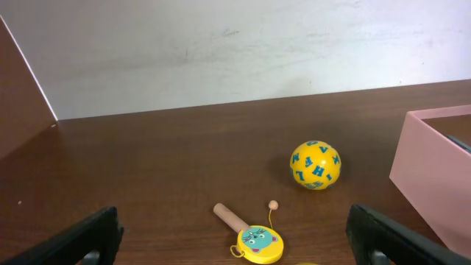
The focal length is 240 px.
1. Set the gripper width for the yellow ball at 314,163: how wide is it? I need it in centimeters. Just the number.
6.7
